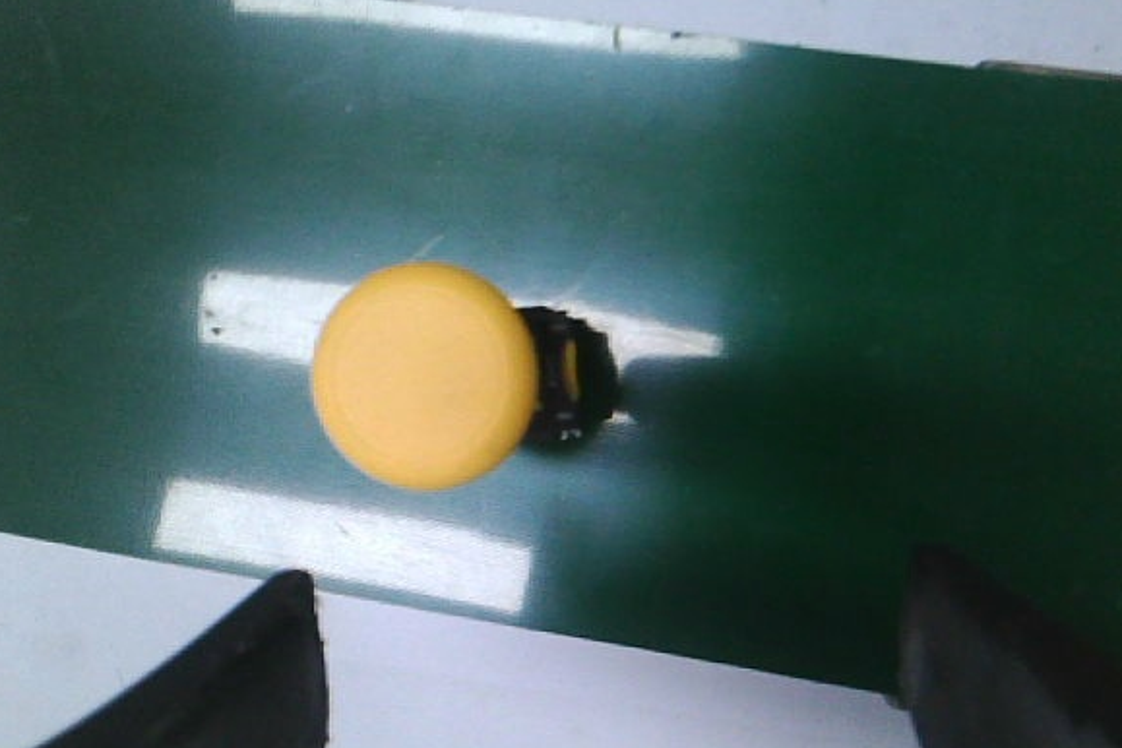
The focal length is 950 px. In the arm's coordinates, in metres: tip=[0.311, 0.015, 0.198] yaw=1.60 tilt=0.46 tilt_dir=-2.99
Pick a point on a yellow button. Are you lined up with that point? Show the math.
Yellow button: at (423, 376)
Going straight down, the gripper lands at: (653, 552)
Gap right in the image ≈ -0.029 m
Gap up in the image ≈ 0.033 m
Image right, in the arm's axes = (cos(yaw), sin(yaw)) = (cos(1.60), sin(1.60)) = (-0.029, 1.000)
Image up, in the arm's axes = (-sin(yaw), cos(yaw)) = (-1.000, -0.029)
Move = gap right × image right + gap up × image up = -0.029 × (-0.029, 1.000) + 0.033 × (-1.000, -0.029) = (-0.032, -0.030) m
New position = tip + move = (0.311, 0.015) + (-0.032, -0.030) = (0.279, -0.015) m
Distance to move = √((-0.032)² + (-0.030)²) = 0.044 m
Lined up (within 0.02 m)? 0.044 ≥ 0.02, so no
